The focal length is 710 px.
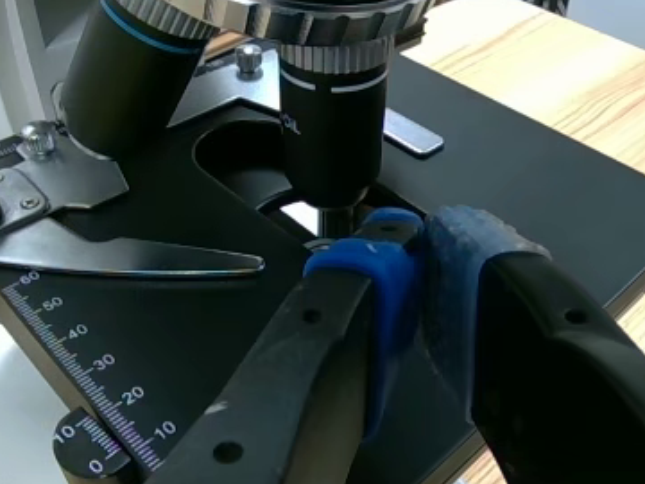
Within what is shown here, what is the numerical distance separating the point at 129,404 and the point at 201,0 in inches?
2.73

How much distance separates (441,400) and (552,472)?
0.124ft

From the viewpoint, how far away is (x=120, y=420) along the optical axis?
0.402 ft

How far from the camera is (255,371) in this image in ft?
0.273

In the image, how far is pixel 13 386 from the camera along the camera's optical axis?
27.6 cm

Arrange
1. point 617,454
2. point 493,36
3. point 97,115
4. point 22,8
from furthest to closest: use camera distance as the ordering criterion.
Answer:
point 493,36, point 22,8, point 97,115, point 617,454

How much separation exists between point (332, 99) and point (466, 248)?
43mm

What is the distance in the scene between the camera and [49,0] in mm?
197

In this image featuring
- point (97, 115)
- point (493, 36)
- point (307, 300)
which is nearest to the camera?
point (307, 300)

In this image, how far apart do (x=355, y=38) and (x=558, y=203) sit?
0.247ft

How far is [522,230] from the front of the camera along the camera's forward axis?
0.161 m

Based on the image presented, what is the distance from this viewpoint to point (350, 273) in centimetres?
10.6

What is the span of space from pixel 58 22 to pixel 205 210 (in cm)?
8.2

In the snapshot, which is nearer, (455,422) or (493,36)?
(455,422)

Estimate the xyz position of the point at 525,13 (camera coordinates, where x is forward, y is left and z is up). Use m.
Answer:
(0.680, -0.200, 0.224)

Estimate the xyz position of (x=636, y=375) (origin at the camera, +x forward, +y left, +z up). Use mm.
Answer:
(77, -35, -15)

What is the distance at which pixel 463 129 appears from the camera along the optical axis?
19.2 centimetres

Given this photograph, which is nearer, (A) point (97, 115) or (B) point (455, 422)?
(B) point (455, 422)

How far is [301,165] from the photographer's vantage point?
15.1 centimetres

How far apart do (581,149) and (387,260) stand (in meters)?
0.097

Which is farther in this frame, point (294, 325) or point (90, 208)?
point (90, 208)

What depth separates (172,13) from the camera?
4.96 inches

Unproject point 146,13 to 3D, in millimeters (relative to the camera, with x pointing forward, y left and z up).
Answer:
(128, 31, 41)
